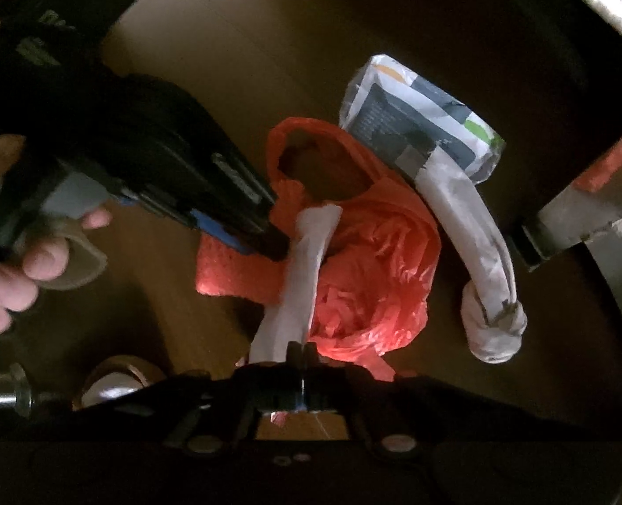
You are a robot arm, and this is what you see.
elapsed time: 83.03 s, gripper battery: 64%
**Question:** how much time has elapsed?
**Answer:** 83.03 s have elapsed.

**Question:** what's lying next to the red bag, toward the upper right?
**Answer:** a packet with printed wrapping

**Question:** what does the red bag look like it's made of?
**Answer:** thin, crinkly plastic

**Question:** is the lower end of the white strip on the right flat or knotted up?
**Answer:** it's bunched up into a knot.

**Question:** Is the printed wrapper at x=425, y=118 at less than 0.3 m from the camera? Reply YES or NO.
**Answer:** YES

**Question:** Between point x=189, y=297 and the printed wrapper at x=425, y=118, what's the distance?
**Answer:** ~0.230 m

